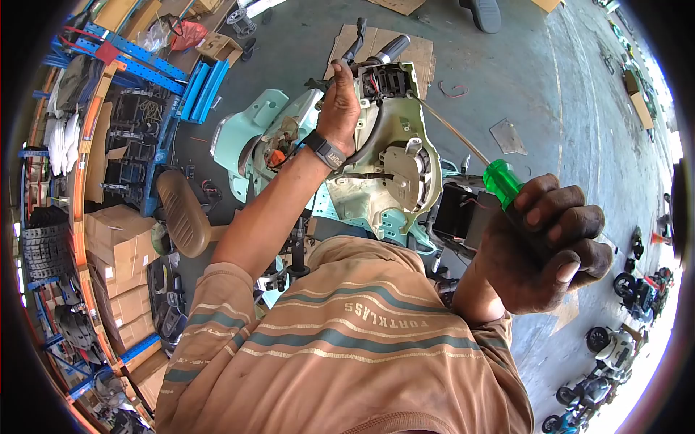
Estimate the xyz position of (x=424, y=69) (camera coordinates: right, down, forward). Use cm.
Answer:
(55.9, -107.1, 131.8)

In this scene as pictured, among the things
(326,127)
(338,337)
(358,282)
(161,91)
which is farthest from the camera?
(161,91)

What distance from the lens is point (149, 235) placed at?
1.29m

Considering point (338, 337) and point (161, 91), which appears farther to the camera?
point (161, 91)

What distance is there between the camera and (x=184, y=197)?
3.418 feet

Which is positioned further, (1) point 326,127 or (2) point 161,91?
(2) point 161,91

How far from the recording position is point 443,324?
24.4 cm

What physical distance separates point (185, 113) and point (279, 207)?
181.3 cm

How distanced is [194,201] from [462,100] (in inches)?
74.38

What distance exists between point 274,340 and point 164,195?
4.698 feet

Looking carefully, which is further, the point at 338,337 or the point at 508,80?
the point at 508,80

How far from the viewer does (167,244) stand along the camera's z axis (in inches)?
52.59

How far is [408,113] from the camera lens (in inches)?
12.49

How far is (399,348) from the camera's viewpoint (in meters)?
0.20

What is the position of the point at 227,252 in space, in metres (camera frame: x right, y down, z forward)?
(-0.169, 0.052, 0.277)

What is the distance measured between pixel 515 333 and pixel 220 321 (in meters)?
2.35

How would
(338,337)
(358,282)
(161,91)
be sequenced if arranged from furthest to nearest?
(161,91)
(358,282)
(338,337)

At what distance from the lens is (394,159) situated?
1.206ft

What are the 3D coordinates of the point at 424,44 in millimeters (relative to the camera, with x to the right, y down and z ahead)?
(600, -1356, 1303)

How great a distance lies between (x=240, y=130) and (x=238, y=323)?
0.60 metres

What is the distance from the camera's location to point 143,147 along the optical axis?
1.26 metres

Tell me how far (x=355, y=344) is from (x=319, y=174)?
0.21 meters

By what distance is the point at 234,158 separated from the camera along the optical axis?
648 millimetres
